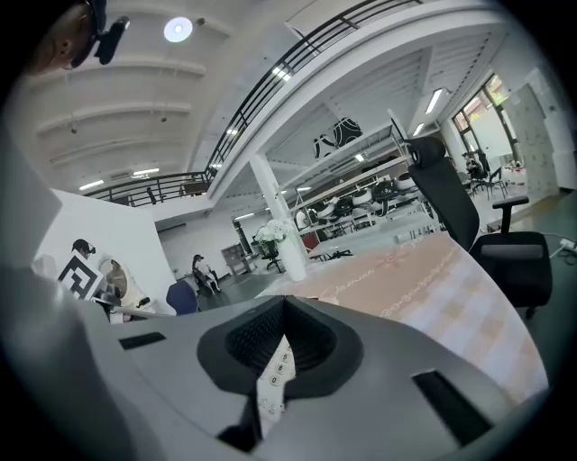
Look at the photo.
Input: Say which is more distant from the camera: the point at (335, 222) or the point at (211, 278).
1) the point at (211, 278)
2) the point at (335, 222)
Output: 1
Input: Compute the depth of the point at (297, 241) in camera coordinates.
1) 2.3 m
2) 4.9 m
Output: 1
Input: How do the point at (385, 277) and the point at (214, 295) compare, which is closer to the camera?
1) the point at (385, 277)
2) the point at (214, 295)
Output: 1
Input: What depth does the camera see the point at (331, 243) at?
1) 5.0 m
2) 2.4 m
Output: 2
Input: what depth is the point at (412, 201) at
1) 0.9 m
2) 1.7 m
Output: 2
